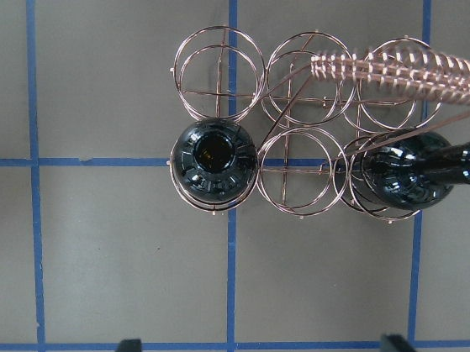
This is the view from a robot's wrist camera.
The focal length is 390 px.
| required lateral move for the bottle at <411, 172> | Right |
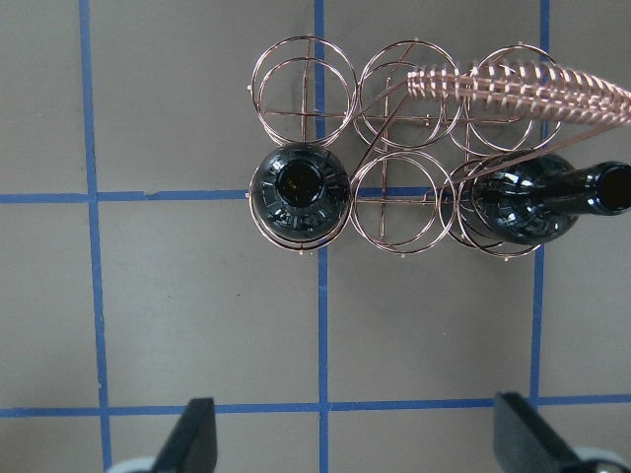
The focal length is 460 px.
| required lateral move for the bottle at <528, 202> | Right |
